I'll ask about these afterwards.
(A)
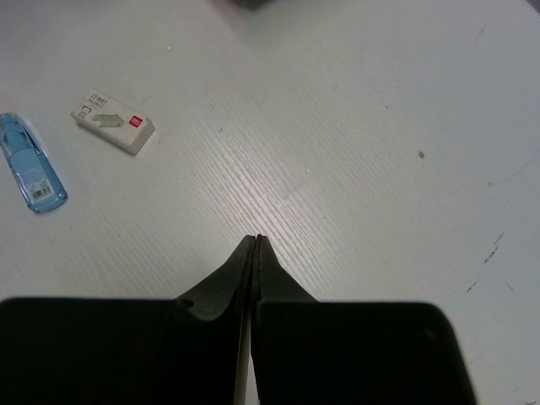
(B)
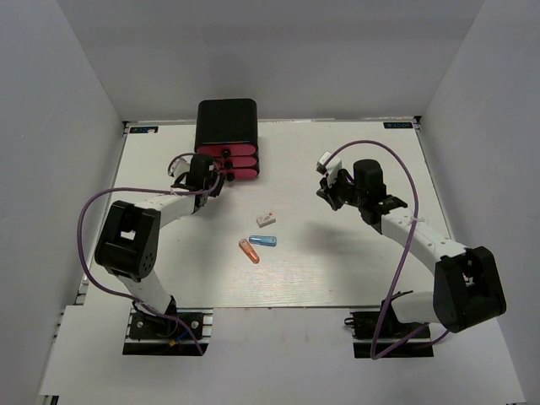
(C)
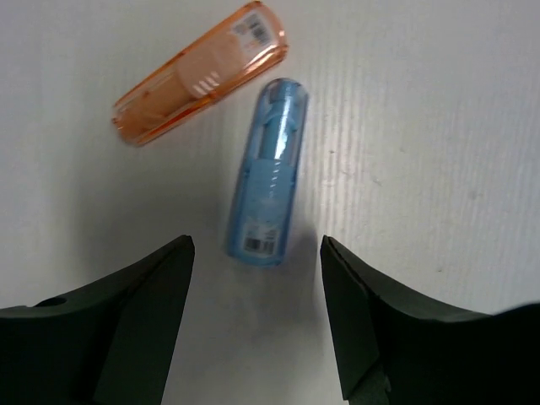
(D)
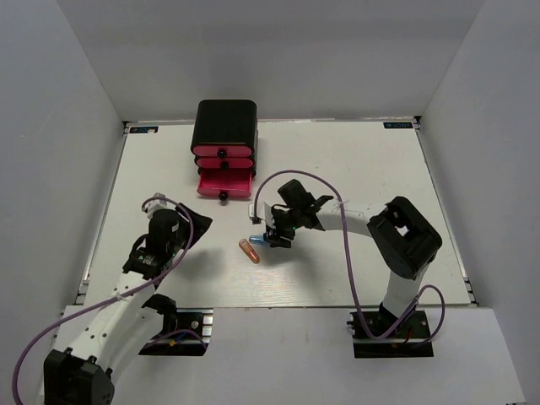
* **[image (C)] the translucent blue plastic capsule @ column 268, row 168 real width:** 2.6 cm
